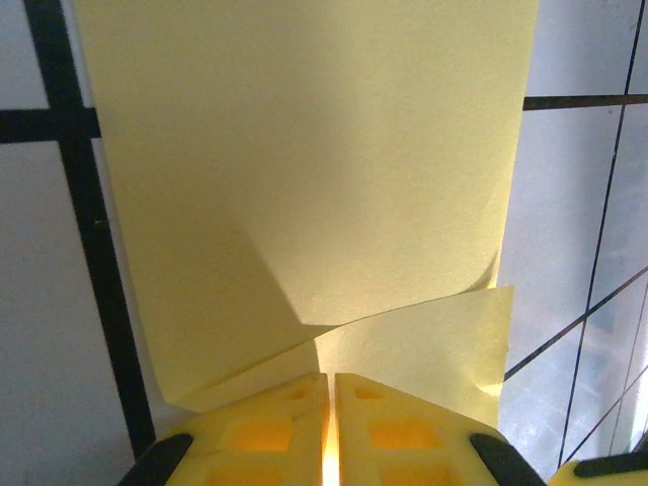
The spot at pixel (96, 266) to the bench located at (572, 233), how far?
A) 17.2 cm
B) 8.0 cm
A
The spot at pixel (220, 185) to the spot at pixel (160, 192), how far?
1.0 cm
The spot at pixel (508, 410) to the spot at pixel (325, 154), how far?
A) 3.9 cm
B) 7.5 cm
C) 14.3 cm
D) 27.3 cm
C
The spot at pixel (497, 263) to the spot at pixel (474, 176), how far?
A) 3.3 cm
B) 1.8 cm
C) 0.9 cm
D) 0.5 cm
A
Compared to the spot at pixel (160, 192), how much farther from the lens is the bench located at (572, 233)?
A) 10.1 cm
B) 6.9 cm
A
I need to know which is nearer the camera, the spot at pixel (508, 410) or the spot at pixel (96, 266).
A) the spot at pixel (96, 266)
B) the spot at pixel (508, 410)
A
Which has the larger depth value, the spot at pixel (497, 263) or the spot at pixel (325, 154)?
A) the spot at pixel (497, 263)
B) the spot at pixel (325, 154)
A
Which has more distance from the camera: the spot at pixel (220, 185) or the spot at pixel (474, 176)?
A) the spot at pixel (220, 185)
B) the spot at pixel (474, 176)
B
